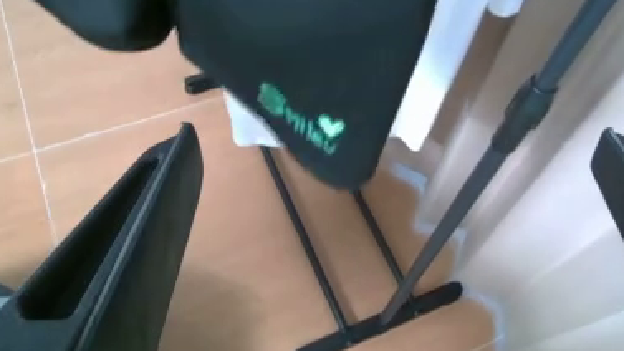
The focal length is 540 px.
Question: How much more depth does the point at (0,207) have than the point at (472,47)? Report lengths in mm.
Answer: About 362 millimetres.

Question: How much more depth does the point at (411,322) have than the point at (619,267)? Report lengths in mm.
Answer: About 343 millimetres.

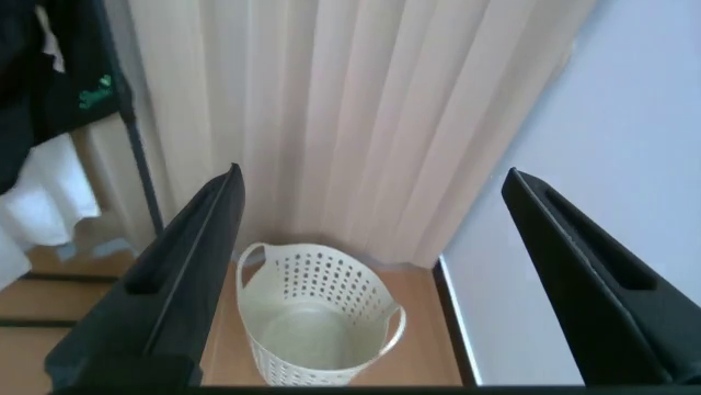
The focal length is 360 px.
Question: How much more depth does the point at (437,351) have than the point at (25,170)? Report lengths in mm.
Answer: About 409 millimetres.

